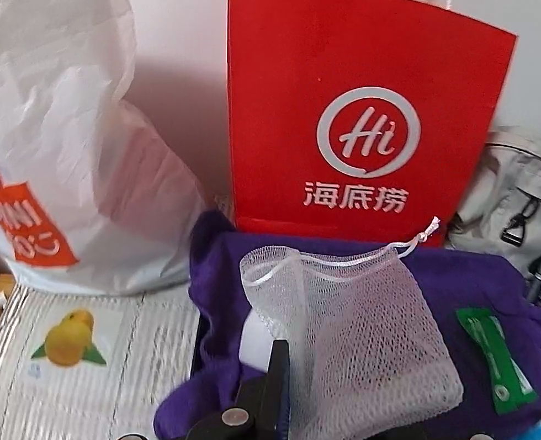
How much distance separates the camera from the surface at 189,114 (millimetres)?
Answer: 380 millimetres
how far away is the surface at 49,278 from the camera in this shot
(in millimetres)
Answer: 287 millimetres
Camera distance of the surface at 320,163 (millimetres)?
Answer: 284 millimetres
Distance to the surface at 526,311 exceeds distance to the surface at 436,393 by how much (millimetres)?
Answer: 205 millimetres
Quick one: depth of the surface at 525,240 (millimetres)?
Answer: 313 millimetres
